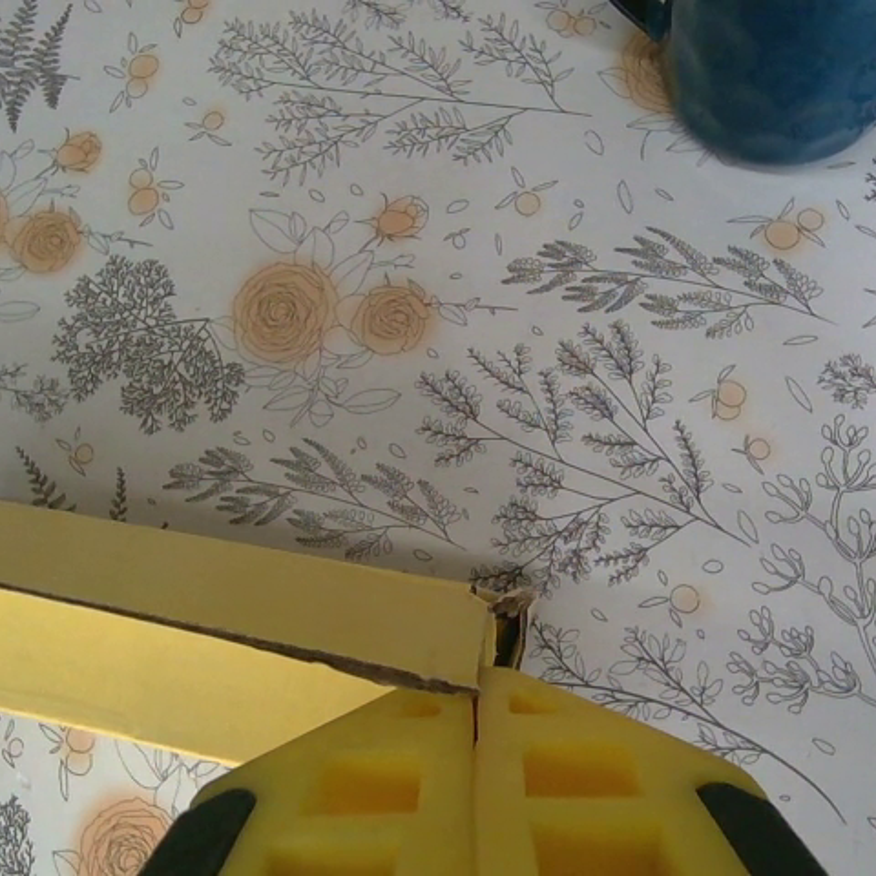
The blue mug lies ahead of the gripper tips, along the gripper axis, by 0.158 m.
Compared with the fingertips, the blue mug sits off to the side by 0.089 m right.
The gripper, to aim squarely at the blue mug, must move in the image up.
